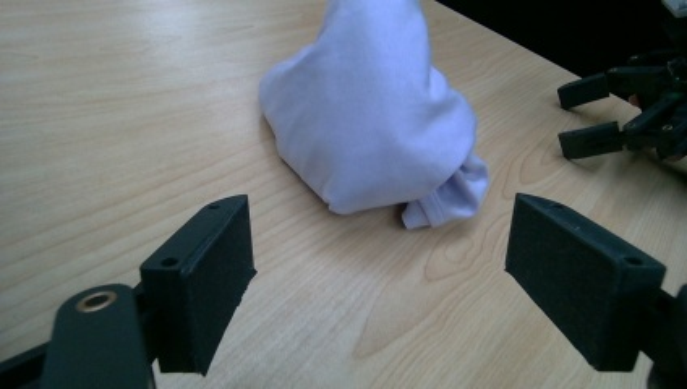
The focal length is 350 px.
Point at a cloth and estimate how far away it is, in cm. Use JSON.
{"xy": [373, 122], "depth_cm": 16.2}
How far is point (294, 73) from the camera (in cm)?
19.4
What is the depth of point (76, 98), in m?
0.220
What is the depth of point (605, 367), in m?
0.069
